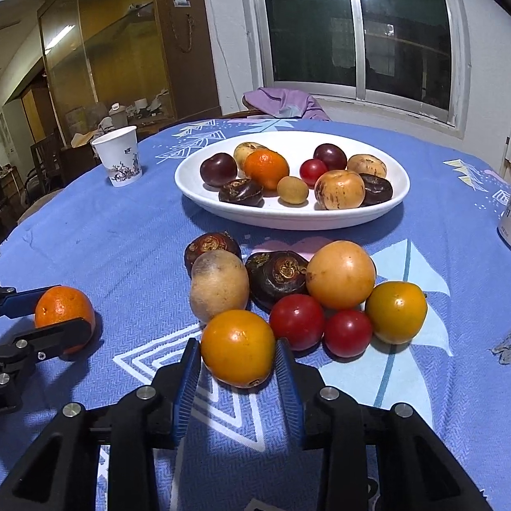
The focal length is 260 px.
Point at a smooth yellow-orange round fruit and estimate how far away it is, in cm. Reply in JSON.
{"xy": [238, 341], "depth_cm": 11.3}
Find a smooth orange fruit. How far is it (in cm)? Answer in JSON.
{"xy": [266, 166], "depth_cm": 22.3}
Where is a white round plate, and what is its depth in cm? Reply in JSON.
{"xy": [298, 145], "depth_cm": 32.7}
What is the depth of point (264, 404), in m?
0.12
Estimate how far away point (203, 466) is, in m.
0.10
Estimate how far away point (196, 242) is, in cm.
18.7
